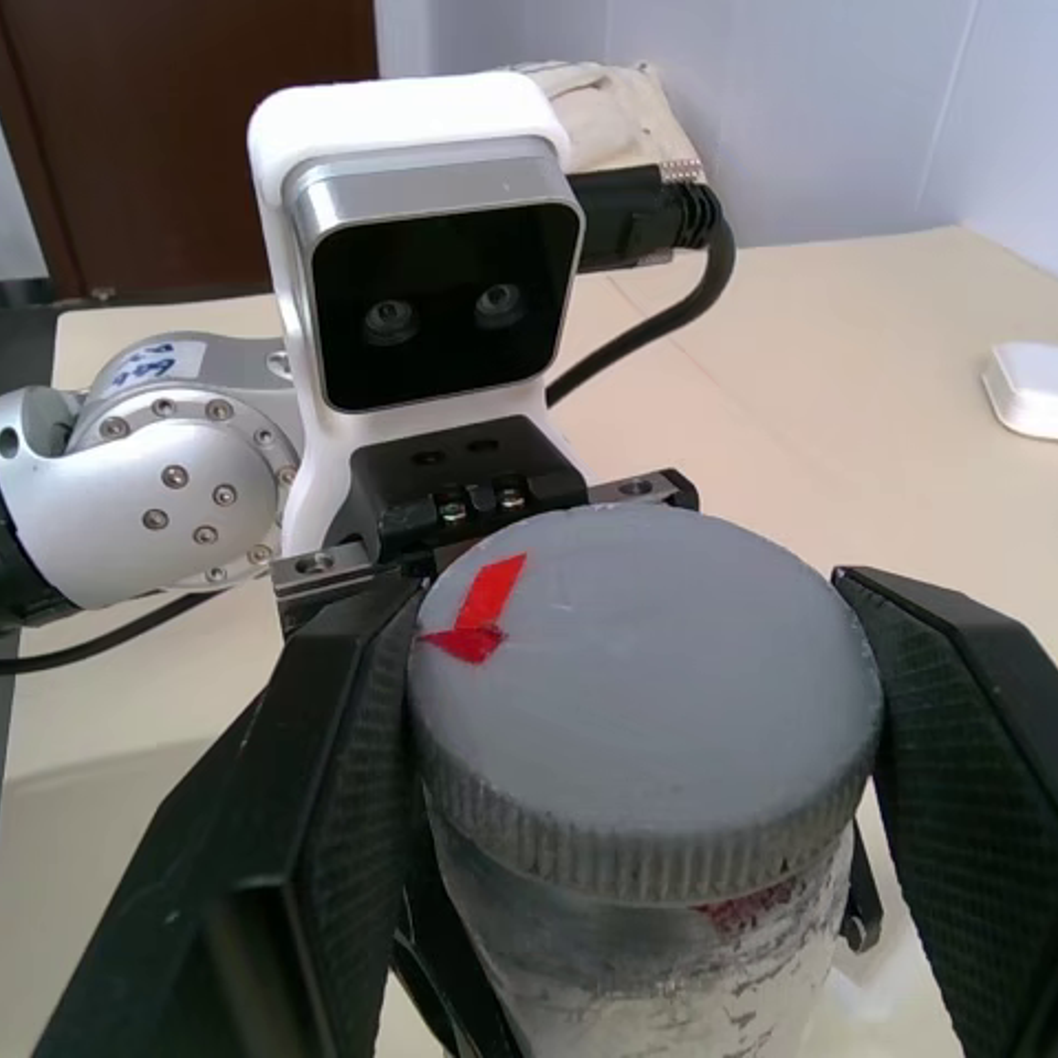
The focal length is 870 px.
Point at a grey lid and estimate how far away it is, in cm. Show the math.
Pixel: (660, 739)
Endpoints: (413, 658), (871, 749)
Size in pixels = sqrt((871 - 413)^2 + (749 - 658)^2) = 467 px
Physical size ≈ 4.4 cm
Depth = focal length * physical size / size in pixels = 870 * 4.4 / 467 = 8.2 cm
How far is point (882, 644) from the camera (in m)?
0.088
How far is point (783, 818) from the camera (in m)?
0.073
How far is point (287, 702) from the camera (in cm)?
6.9
